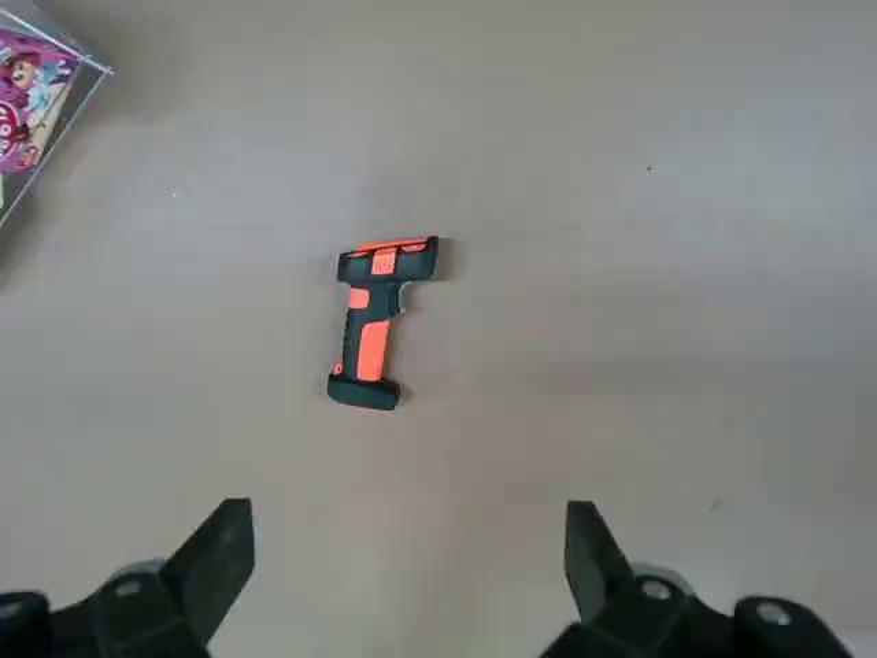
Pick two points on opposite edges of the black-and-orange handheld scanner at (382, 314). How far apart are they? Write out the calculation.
True size ≈ 18.0 cm
Edges: (375, 408), (389, 241)
Size in pixels = sqrt((389 - 375)^2 + (408 - 241)^2) = 168 px
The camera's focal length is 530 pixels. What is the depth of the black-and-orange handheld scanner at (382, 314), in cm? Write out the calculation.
Depth = focal length * true size / size in pixels = 530 * 18.0 / 168 = 56.8 cm
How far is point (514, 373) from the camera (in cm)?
59.6
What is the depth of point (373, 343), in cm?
56.6
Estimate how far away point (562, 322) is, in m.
0.584
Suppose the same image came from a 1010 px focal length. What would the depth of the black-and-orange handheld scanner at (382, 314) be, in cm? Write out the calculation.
Depth = focal length * true size / size in pixels = 1010 * 18.0 / 168 = 108.2 cm
